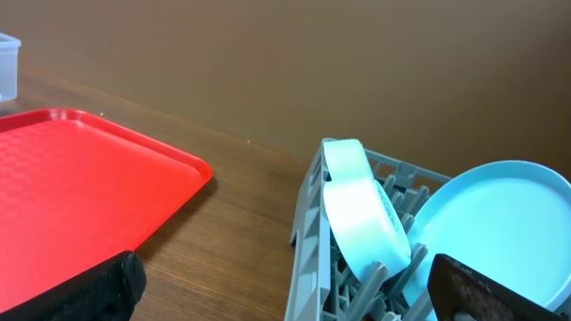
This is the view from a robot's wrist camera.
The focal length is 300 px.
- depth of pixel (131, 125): 548 millimeters
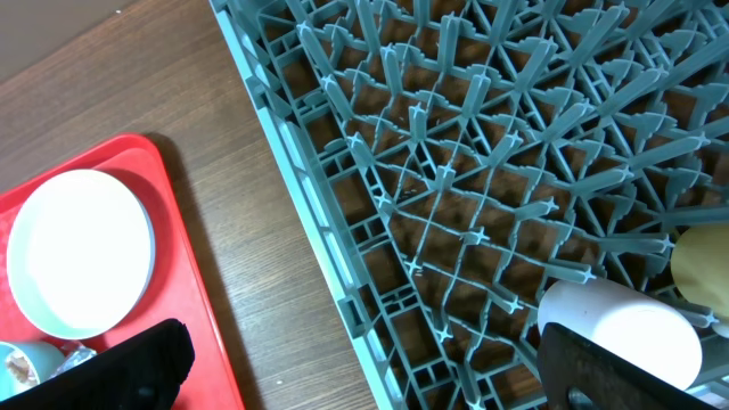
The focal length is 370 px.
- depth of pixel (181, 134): 418 millimeters
